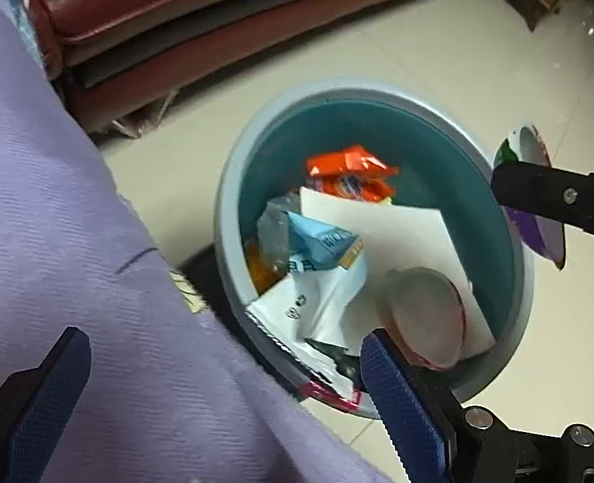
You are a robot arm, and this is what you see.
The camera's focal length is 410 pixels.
Measured from the camera, the spot at (380,271) is 27.2 centimetres away.
The depth at the spot at (548,304) is 83.9 centimetres.
The spot at (548,304) lies at a distance from the spot at (270,78) of about 83.4 centimetres.
The distance between the lens and the spot at (505,331) is 25.2 centimetres.
Looking at the spot at (270,78) and the spot at (43,12), the one further back is the spot at (270,78).
Along the camera's viewing axis, the spot at (493,324) is 27.1 centimetres out.
From where the picture was taken, the spot at (497,63) is about 116.6 centimetres away.
